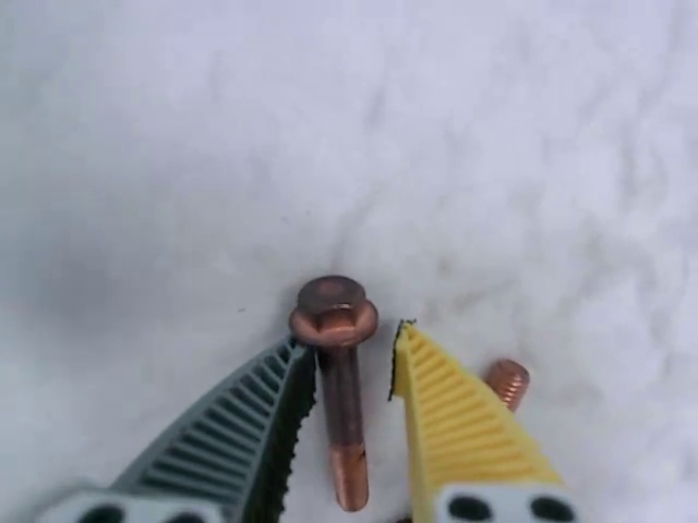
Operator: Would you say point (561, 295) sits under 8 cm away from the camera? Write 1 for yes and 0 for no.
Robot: 0
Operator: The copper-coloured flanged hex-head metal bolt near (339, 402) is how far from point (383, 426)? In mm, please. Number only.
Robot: 29
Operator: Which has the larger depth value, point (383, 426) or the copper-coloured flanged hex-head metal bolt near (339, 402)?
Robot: point (383, 426)
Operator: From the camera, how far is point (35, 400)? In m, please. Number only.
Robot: 0.138
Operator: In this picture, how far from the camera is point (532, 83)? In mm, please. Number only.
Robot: 114
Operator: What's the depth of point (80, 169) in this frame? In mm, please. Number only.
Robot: 117
